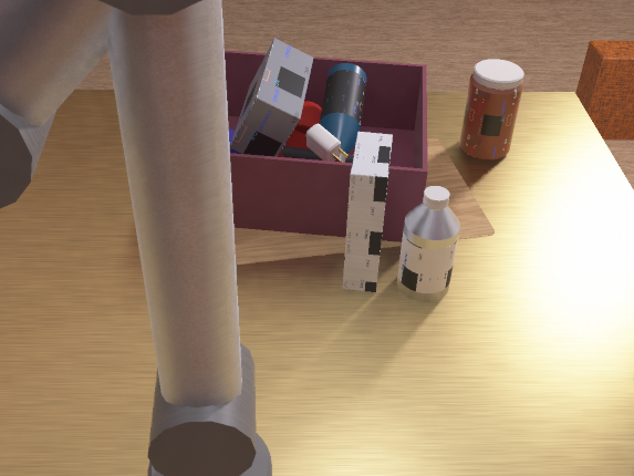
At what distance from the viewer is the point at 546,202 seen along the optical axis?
3.831 feet

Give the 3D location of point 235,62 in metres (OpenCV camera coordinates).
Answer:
(-0.132, -0.283, 1.262)

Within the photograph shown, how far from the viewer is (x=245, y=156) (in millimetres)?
1021

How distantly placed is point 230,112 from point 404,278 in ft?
1.627

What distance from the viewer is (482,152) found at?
1.236m

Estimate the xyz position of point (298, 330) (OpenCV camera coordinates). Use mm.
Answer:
(-23, 112, 949)

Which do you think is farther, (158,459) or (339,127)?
(339,127)

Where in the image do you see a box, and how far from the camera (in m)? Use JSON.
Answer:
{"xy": [366, 210], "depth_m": 0.922}

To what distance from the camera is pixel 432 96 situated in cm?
140.5

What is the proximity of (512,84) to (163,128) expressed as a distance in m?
0.806

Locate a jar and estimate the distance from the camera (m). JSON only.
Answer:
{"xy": [491, 109], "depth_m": 1.186}

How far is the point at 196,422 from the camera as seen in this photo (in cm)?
63.6

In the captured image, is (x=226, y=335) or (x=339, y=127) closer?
(x=226, y=335)

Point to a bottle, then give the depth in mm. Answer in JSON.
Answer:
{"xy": [344, 104], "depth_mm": 1125}

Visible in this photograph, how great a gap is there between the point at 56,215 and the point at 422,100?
55.5 cm

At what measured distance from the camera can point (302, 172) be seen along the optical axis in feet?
3.367

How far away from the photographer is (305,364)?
907mm

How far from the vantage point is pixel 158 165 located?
1.626ft

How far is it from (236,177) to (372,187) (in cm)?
22.4

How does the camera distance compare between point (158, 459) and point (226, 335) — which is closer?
point (226, 335)
